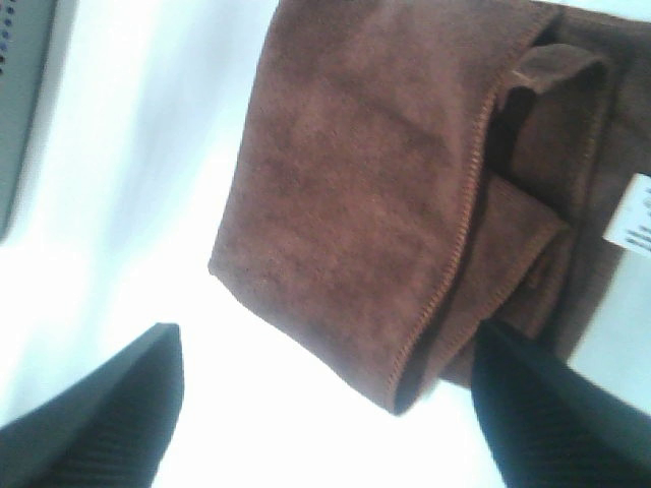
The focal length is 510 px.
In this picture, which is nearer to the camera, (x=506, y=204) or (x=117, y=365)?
(x=117, y=365)

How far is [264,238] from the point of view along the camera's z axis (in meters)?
0.233

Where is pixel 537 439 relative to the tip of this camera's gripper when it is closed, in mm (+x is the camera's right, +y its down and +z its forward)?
(37, 6, -29)

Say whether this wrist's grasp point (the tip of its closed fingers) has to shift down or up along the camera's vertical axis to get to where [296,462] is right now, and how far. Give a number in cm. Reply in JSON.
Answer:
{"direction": "down", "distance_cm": 9.1}

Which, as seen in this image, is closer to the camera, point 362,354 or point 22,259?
point 362,354

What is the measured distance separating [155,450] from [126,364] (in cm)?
2.2

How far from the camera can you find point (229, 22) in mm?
319

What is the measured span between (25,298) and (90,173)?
5.33 inches

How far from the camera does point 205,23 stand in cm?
33.1

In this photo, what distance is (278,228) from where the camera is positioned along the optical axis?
0.230 m

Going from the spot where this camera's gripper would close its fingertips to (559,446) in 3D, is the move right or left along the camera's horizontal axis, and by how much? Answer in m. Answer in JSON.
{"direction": "right", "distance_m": 0.038}

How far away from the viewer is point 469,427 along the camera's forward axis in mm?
222

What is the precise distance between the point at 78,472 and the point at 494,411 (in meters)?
0.080

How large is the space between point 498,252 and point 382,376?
67 millimetres

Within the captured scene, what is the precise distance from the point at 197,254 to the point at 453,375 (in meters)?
0.189

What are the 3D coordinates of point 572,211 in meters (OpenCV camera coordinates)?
(0.078, -0.005, 0.163)

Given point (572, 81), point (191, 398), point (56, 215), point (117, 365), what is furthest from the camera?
point (56, 215)

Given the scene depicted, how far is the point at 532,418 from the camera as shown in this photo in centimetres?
9.2

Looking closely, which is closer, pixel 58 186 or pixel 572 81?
pixel 572 81

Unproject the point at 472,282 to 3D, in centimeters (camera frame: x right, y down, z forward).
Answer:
(5.1, 1.9, 17.9)

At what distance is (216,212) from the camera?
0.317 m

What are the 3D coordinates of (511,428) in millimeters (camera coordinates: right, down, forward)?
(37, 40, 101)

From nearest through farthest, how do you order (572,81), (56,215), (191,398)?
(572,81) < (191,398) < (56,215)

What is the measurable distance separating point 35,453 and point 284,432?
218mm

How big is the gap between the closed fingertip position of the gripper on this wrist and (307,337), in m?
0.099

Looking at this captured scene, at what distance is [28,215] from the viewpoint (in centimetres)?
44.7

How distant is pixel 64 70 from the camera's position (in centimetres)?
42.5
